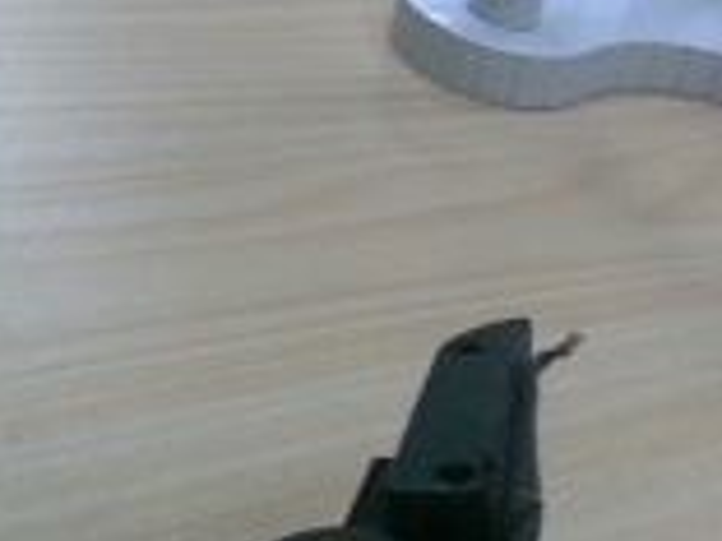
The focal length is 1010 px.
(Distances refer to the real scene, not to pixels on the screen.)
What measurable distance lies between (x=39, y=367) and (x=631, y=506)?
0.325 feet

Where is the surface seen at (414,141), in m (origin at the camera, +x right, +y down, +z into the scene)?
(0.013, -0.031, 0.244)

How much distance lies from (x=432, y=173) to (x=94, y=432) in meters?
0.10

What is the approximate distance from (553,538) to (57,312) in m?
0.09

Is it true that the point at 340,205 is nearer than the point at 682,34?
Yes

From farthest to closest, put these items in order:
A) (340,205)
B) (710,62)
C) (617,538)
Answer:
1. (710,62)
2. (340,205)
3. (617,538)

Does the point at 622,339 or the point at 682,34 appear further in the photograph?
the point at 682,34

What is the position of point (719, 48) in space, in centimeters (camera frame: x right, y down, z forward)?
(10.3, -6.5, 28.0)

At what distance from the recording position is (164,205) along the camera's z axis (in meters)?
0.21

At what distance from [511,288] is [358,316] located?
3.4cm

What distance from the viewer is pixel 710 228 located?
235 millimetres

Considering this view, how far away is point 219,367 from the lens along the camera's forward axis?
0.590 feet

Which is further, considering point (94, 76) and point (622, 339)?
point (94, 76)

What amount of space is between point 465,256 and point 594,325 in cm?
3.1

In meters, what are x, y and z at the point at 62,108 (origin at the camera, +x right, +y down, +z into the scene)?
(-0.060, -0.033, 0.232)

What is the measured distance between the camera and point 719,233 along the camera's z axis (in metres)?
0.23

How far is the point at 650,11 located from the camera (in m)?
0.29

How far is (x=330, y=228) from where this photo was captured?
213 millimetres

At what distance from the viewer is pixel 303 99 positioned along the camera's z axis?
0.819 ft

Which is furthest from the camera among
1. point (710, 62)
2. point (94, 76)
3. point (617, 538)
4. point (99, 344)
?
point (710, 62)

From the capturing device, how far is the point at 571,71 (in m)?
0.26

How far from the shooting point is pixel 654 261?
22.2 centimetres

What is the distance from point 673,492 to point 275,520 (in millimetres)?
68
